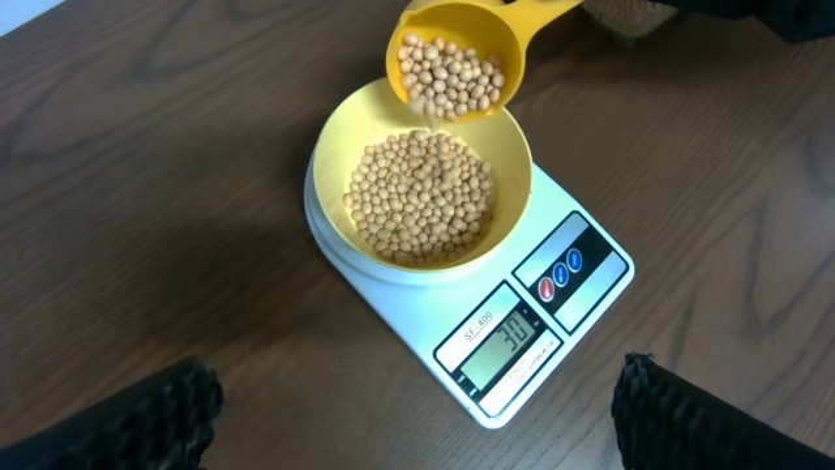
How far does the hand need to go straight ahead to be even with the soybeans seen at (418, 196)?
Roughly 19.0 centimetres

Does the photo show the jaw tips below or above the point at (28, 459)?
Above

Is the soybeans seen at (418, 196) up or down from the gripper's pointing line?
Down

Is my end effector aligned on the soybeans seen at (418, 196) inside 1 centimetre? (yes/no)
No

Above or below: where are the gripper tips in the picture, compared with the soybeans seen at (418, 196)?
Below

